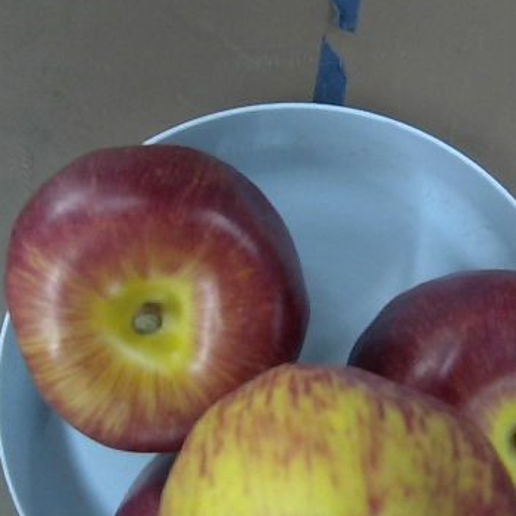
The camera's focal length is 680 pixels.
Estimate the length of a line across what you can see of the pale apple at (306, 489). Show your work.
Real size ~ 5.9 cm
Edge pixels: (163, 489), (513, 489)
Apparent size = 513 - 163 = 350 px
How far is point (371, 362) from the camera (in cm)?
18.1
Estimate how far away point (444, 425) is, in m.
0.116
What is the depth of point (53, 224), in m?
0.154
